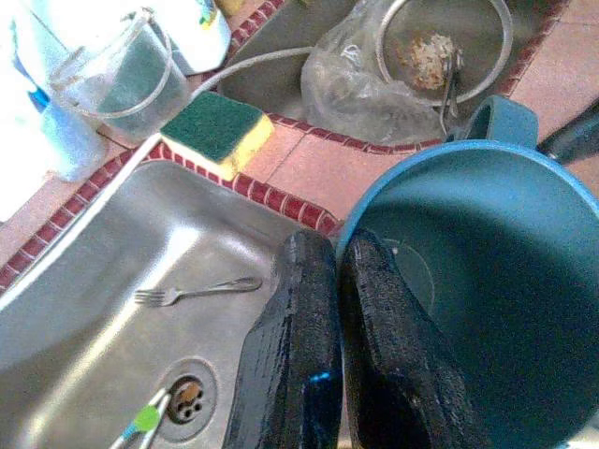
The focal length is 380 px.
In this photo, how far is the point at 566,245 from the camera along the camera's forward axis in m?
0.091

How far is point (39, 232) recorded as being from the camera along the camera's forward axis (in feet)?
1.273

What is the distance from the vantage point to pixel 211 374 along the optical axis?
417 millimetres

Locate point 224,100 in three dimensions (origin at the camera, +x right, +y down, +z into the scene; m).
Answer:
(-0.077, -0.121, 0.364)

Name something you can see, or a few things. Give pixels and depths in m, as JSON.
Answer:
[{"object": "drain", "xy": [186, 398], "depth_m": 0.413}, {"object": "fork", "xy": [197, 292], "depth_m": 0.463}]

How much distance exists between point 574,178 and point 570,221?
1.1 centimetres

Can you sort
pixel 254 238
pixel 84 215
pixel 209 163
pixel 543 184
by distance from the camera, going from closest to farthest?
pixel 543 184 < pixel 209 163 < pixel 84 215 < pixel 254 238

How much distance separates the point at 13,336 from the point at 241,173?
28.6 cm

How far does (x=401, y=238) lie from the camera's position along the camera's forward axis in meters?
0.134

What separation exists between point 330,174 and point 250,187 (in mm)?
73

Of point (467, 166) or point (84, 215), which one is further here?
point (84, 215)

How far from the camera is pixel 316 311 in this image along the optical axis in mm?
60

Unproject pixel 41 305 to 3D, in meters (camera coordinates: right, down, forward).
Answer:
(-0.272, 0.082, 0.390)

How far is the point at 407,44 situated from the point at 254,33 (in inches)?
9.15

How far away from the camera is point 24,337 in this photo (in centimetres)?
38.9

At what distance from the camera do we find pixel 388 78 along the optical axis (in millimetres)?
516

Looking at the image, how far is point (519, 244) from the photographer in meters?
0.106

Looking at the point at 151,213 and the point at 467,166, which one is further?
the point at 151,213
